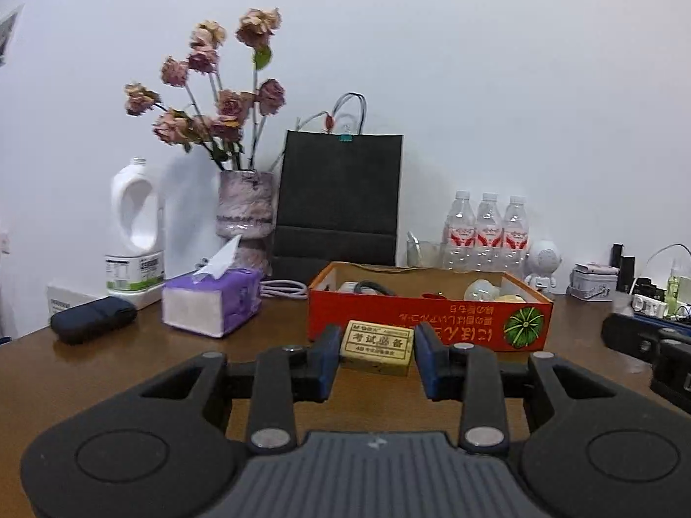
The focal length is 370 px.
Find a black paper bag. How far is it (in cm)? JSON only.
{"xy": [339, 200], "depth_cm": 72.2}
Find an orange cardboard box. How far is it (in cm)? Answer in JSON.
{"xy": [459, 314], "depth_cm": 44.7}
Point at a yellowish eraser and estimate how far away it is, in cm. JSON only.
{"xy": [377, 347], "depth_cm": 14.5}
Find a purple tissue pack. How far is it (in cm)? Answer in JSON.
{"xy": [212, 303], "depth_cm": 42.2}
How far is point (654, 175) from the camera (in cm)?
76.9
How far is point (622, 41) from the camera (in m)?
0.737
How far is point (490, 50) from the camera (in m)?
0.773
